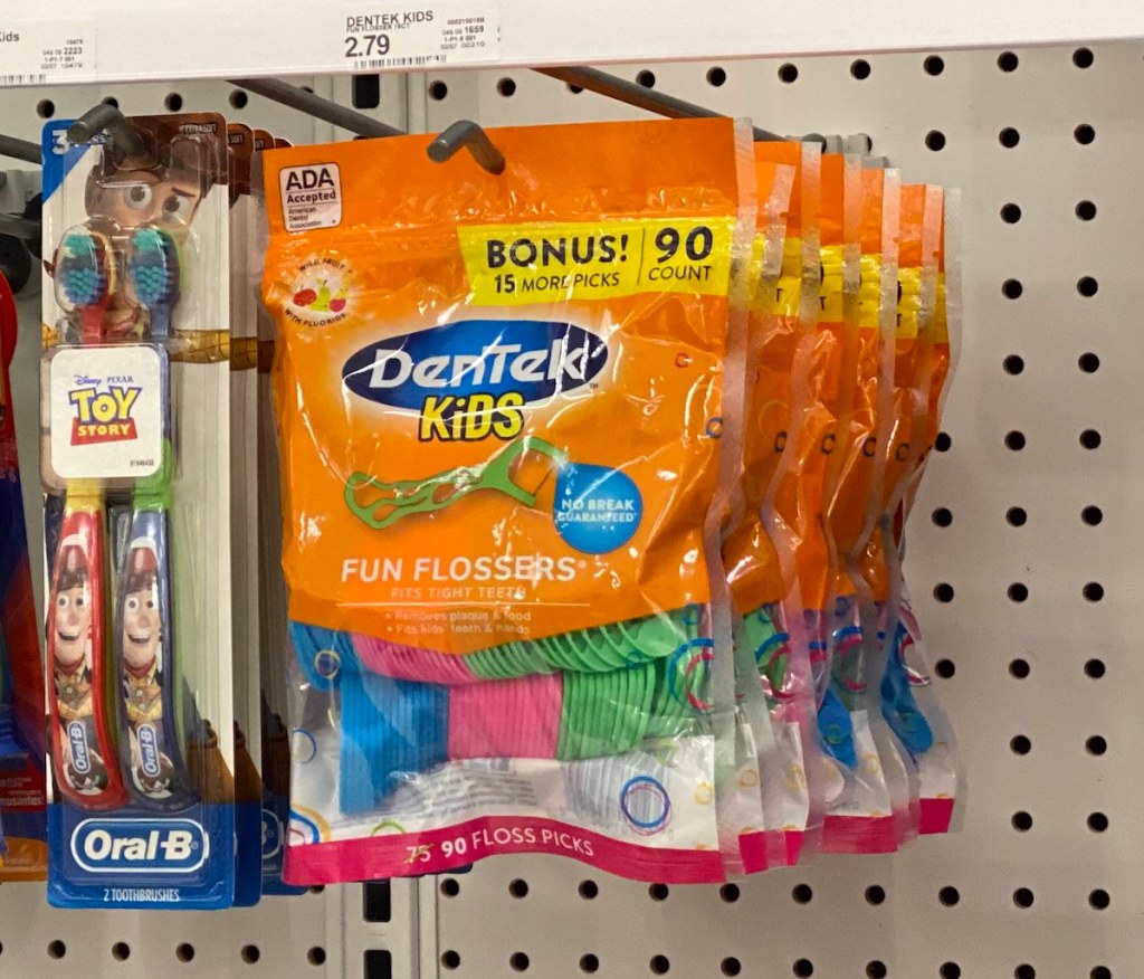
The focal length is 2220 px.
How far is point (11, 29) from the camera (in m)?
0.557
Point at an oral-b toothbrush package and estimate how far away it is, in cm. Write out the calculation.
Location: (139, 514)
Edge pixels: (133, 120), (139, 903)
Span in pixels = √((139 − 133)² + (903 − 120)²) = 783 px
Physical span ≈ 22.5 cm
Depth = focal length × physical span / span in pixels = 2220 × 22.5 / 783 = 63.8 cm
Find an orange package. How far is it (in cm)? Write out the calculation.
Location: (509, 492)
Edge pixels: (497, 852), (521, 131)
Span in pixels = √((521 − 497)² + (852 − 131)²) = 721 px
Physical span ≈ 20.4 cm
Depth = focal length × physical span / span in pixels = 2220 × 20.4 / 721 = 62.8 cm
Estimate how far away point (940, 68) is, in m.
0.818
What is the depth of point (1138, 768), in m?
0.792
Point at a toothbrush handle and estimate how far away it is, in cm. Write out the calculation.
Location: (82, 672)
Edge pixels: (75, 503), (86, 807)
Span in pixels = √((86 − 75)² + (807 − 503)²) = 304 px
Physical span ≈ 8.7 cm
Depth = focal length × physical span / span in pixels = 2220 × 8.7 / 304 = 63.5 cm
